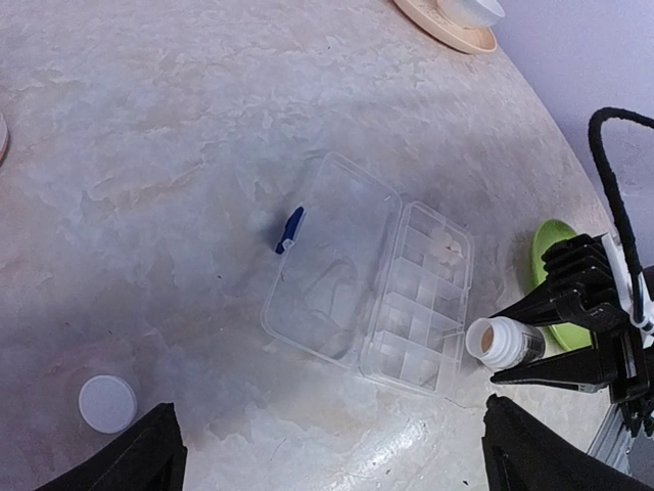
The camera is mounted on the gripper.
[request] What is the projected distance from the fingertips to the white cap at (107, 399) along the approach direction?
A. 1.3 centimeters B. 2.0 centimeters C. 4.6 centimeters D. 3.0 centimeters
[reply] D.
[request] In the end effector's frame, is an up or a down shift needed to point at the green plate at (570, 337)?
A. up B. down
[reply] B.
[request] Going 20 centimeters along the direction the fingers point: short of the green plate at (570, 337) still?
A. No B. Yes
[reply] A.
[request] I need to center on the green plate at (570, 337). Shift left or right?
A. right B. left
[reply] A.
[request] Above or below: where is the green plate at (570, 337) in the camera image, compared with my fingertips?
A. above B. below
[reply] A.
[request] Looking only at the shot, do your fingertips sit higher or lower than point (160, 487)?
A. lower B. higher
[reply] B.
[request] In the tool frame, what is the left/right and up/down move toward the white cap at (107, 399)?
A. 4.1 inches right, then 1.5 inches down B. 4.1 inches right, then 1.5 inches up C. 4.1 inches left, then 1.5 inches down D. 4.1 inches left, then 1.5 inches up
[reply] C.
